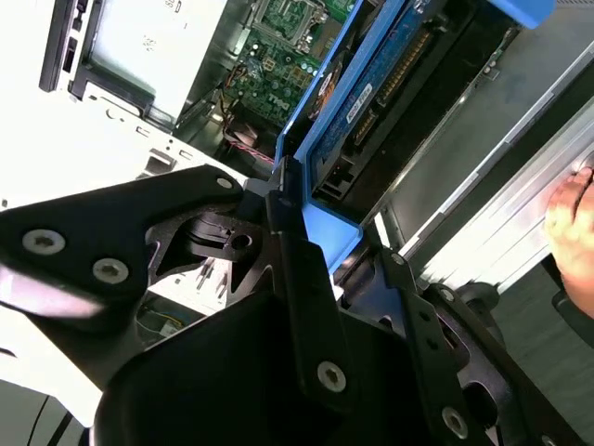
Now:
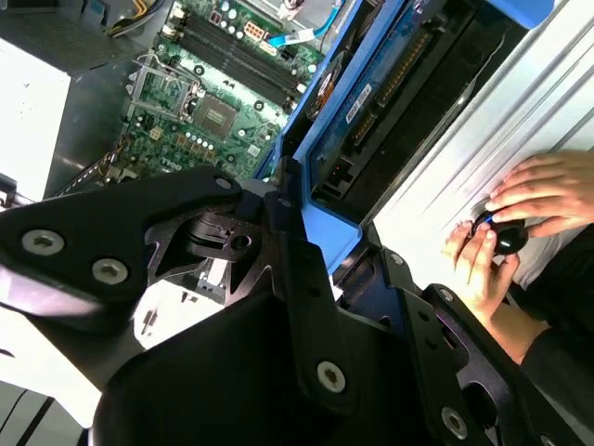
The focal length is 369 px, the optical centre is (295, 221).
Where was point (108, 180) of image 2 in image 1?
[213, 117]
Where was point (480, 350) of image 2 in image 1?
on the gripper
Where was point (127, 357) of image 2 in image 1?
on the gripper
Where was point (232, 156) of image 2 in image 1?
hidden
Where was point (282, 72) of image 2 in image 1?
out of view
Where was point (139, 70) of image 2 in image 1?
out of view
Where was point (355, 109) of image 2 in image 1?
moved
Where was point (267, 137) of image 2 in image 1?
hidden
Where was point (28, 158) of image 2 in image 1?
[174, 62]
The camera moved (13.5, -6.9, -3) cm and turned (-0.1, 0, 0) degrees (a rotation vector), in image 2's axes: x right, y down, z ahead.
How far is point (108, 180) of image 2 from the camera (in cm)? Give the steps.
In image 1: (213, 117)
Lens distortion: small
Without the rotation = (213, 117) rotated by (0.1, 0, 0) degrees = (213, 116)
Parallax in x = 213 - 108 = 105 px
Pixels from centre = 213 - 295 = -82 px
Depth = (focal length * move right - pixels from centre * move ahead) / parallax = (369 * 13.5 - (-82) * (-3)) / 105 = (4981.5 - 246) / 105 = 4735.5 / 105 = 45.1 cm
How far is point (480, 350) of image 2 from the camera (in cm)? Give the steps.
In image 1: it moves with the camera, so can't triangulate
Depth: about 10.2 cm
